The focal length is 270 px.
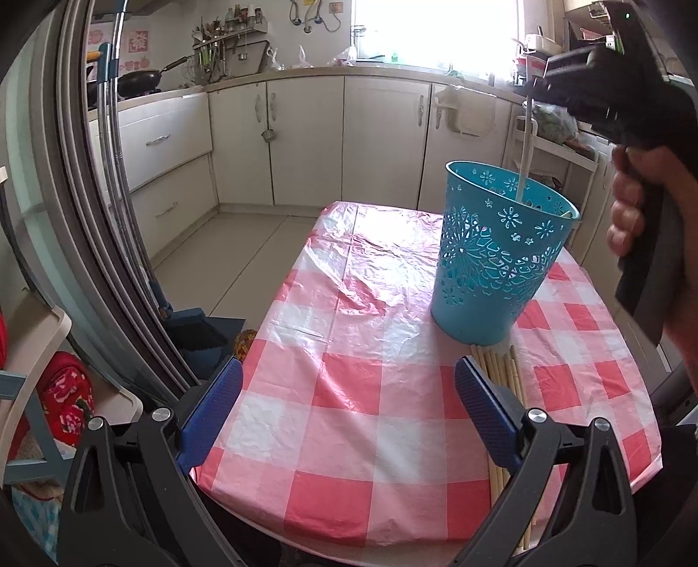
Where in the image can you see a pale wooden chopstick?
(526,148)

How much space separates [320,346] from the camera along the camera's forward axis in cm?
24.7

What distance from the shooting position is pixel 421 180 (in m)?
1.134

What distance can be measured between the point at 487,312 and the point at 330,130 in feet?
3.701

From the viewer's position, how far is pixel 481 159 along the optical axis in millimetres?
996

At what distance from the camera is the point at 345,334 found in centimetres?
26.0

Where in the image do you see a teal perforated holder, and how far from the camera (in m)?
(497,249), 0.180 m

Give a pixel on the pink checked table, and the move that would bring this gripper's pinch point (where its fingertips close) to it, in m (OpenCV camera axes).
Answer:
[349, 349], offset (0.002, 0.027, 0.115)

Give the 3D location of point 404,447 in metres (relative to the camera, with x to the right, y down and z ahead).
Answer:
(0.043, 0.123, 0.171)

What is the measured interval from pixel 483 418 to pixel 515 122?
121.3cm

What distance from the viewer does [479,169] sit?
0.807 feet

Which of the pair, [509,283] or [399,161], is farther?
[399,161]

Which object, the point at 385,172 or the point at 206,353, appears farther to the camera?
the point at 385,172

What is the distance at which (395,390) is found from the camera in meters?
0.213

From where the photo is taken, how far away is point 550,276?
0.350 meters

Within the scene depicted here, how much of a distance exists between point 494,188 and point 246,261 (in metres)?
1.036

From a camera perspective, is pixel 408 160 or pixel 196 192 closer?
pixel 408 160

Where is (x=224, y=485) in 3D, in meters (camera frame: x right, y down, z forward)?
(-0.086, 0.142, 0.134)

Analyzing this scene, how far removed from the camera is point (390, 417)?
193 millimetres

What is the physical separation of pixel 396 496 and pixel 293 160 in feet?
4.321
